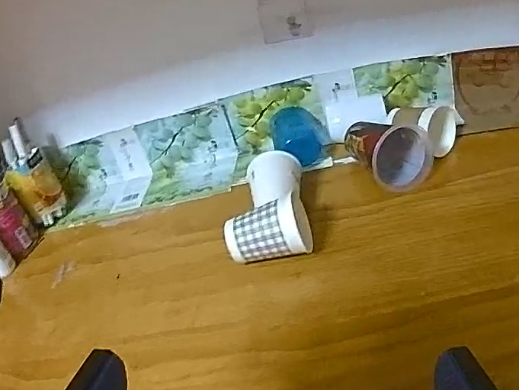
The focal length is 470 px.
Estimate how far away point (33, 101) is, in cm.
71.5
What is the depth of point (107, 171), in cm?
80.3
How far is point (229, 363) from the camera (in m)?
0.452
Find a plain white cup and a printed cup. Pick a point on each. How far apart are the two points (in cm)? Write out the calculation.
Plain white cup: pixel (273, 175), depth ~ 58.8 cm
Printed cup: pixel (273, 230), depth ~ 51.2 cm
Gap across the image ~ 6.8 cm
Depth gap = 58.8 - 51.2 = 7.6 cm
Straight-line distance = sqrt(gap across the image**2 + depth gap**2) = sqrt(6.8**2 + 7.6**2) = 10.2 cm
